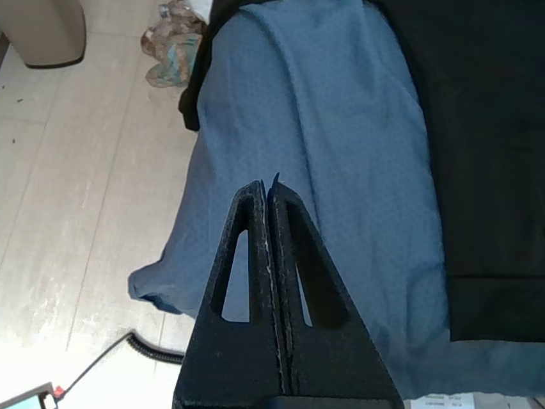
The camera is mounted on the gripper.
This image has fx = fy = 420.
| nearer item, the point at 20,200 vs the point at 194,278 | the point at 194,278 |
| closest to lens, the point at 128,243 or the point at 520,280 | the point at 520,280 |
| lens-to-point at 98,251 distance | 0.98 metres |
